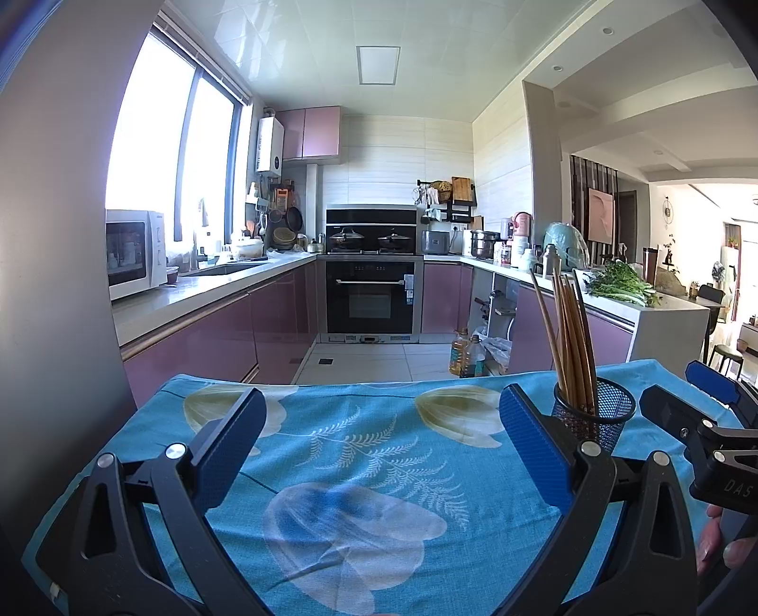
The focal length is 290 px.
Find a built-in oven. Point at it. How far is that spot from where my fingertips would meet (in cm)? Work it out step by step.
Where the fingertips would meet: at (381, 382), depth: about 13.1 cm
Built-in oven: at (372, 298), depth: about 246.0 cm
Ahead = object depth - fingertip depth = 246.0 - 13.1 = 232.9 cm
Right of the fingertips: about -8.1 cm
Down from the fingertips: about -10.5 cm
Straight-line distance = sqrt(ahead^2 + right^2 + down^2) = sqrt(232.9^2 + (-8.1)^2 + (-10.5)^2) = 233.3 cm
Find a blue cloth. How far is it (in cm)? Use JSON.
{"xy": [380, 497], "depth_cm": 22.1}
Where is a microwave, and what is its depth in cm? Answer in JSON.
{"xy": [135, 234], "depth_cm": 58.4}
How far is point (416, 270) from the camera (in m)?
2.399
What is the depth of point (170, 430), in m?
0.262
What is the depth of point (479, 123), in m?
2.415
